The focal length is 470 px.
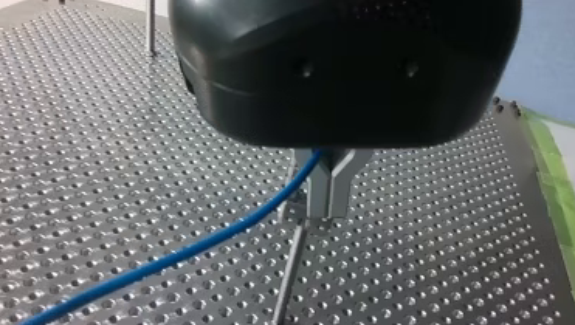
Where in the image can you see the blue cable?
[152,266]

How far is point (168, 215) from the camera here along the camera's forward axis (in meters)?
0.421

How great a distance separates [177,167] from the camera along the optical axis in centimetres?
48.0

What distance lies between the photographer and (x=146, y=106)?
57.2 centimetres

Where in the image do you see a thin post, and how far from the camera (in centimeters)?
[289,283], 31.1 centimeters

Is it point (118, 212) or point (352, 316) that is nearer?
point (352, 316)

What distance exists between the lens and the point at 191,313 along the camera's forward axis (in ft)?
1.112

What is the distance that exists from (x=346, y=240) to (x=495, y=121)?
0.404m

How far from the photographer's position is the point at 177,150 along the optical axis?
0.506 metres

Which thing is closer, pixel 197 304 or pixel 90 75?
pixel 197 304

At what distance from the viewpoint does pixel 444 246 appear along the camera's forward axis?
1.474ft

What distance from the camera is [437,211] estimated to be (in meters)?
0.495

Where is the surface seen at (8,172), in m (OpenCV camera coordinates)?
(-0.253, 0.009, 0.432)

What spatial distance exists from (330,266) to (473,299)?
0.125 m

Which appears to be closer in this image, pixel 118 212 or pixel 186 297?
pixel 186 297

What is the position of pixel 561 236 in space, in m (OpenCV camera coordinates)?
(0.292, 0.078, 0.497)

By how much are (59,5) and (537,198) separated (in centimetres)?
76.8

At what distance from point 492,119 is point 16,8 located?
2.459ft

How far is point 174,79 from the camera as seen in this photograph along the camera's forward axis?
0.641 meters
